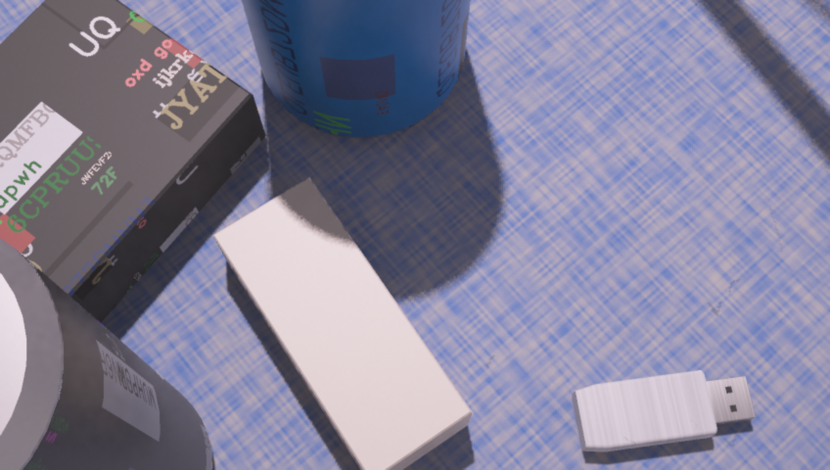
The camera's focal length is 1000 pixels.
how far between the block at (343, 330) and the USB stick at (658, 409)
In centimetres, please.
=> About 9.0 centimetres
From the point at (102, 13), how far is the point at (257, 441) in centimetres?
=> About 13.3 centimetres
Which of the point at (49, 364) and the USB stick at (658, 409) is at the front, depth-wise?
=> The point at (49, 364)
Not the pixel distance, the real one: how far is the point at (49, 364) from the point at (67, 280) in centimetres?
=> About 11.8 centimetres
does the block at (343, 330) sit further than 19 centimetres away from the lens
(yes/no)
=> Yes
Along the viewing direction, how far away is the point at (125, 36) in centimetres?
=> About 29.1 centimetres
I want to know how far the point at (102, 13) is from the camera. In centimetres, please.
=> About 29.4 centimetres
